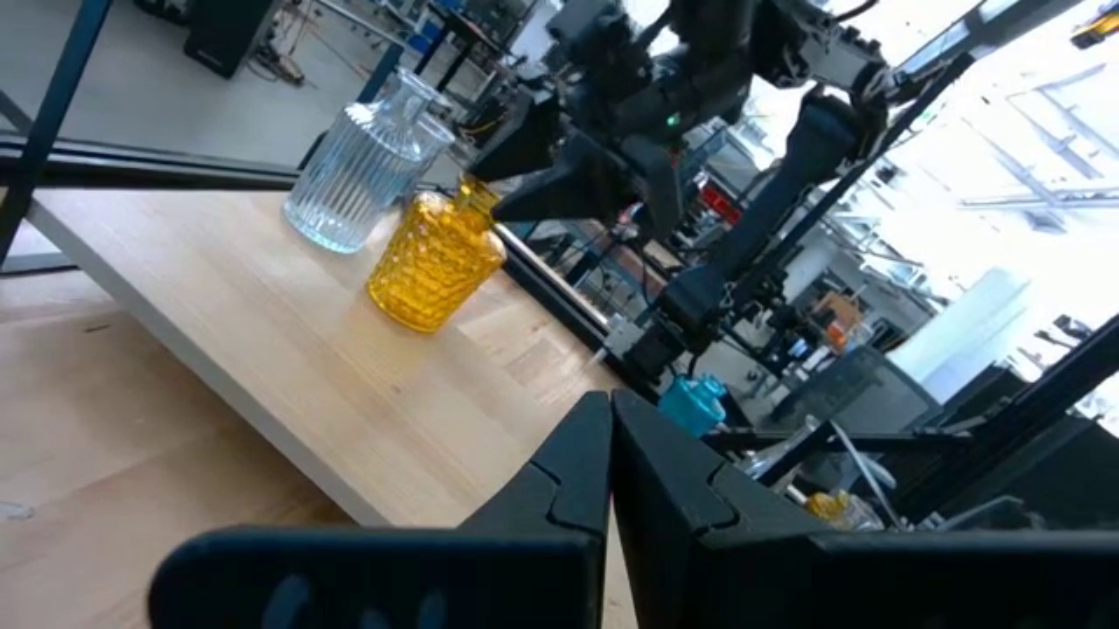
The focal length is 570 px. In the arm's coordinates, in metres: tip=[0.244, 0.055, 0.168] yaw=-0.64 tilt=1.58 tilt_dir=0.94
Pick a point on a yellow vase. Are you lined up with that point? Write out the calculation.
Yellow vase: at (444, 252)
Going straight down, the gripper lands: below the image
Offset right in the image ≈ -0.053 m
Offset up in the image ≈ 0.260 m
Image right, in the arm's axes = (cos(yaw), sin(yaw)) = (cos(-0.64), sin(-0.64)) = (0.802, -0.597)
Image up, in the arm's axes = (-sin(yaw), cos(yaw)) = (0.597, 0.802)
Move = offset right × image right + offset up × image up = -0.053 × (0.802, -0.597) + 0.260 × (0.597, 0.802) = (0.113, 0.240) m
Target = tip + move = (0.244, 0.055) + (0.113, 0.240) = (0.357, 0.295) m
Distance to move = √(0.113² + 0.240²) = 0.265 m
Lined up (within 0.02 m)? 0.265 ≥ 0.02, so no
